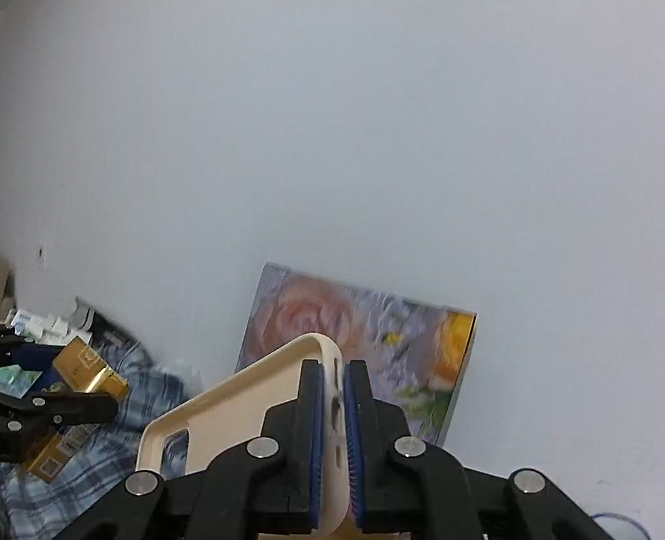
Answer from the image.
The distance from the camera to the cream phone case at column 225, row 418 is 14.7 centimetres.
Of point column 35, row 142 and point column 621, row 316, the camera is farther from point column 35, row 142.
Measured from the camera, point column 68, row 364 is 19.3 centimetres away.
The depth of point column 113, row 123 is 74.5 centimetres.
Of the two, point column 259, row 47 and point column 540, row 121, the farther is point column 259, row 47.
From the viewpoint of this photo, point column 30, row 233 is 95.3 centimetres away.
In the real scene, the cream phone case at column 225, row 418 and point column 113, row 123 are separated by 84.7 centimetres, point to point.
